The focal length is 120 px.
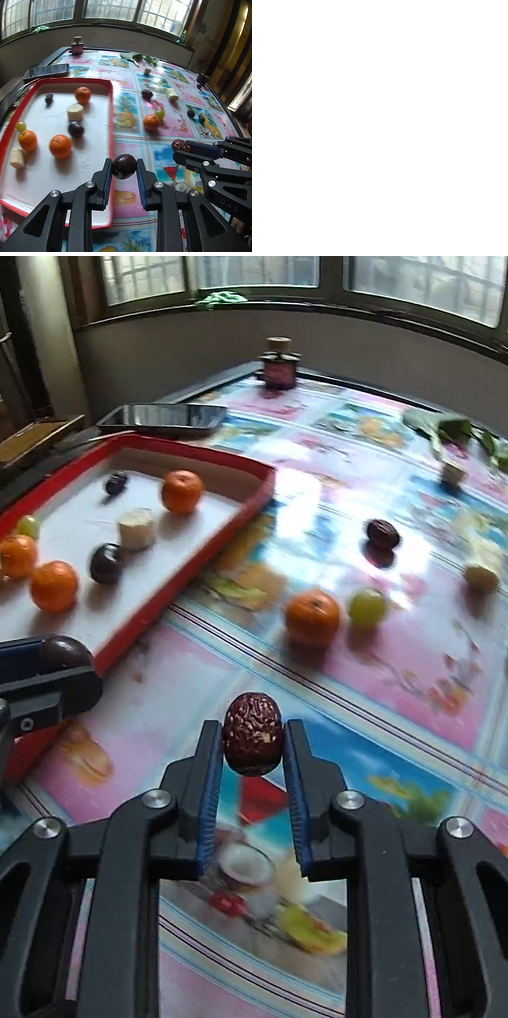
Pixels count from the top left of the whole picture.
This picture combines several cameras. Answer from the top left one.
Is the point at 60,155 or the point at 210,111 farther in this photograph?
the point at 210,111

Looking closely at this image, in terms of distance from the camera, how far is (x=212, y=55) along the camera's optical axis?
100.5cm

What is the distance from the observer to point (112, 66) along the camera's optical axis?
39.9 centimetres

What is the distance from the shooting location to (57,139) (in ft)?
0.486

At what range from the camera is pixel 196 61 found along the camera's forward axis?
3.879 ft

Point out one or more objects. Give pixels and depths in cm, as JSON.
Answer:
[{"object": "round dark plum", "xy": [125, 168], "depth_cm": 10.6}, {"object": "table", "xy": [164, 135], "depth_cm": 23.9}, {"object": "red-rimmed tray", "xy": [111, 116], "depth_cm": 21.3}, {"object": "small bottle", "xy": [76, 47], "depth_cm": 41.6}, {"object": "phone", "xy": [48, 71], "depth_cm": 30.1}]

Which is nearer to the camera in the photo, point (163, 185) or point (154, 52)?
point (163, 185)

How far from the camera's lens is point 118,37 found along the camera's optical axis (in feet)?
3.186

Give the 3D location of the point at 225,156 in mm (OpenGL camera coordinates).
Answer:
(123, -36, -107)

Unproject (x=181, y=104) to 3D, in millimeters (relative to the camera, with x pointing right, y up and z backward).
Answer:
(170, 66, -332)

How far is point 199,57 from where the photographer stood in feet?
3.665

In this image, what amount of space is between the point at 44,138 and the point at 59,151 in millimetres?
61

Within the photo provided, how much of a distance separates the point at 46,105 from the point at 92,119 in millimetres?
121

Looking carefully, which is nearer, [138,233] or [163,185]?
[163,185]

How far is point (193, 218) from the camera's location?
0.143 feet

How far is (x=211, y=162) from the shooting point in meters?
0.098

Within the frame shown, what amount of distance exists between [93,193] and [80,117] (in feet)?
0.541

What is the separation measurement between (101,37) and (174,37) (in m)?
0.815
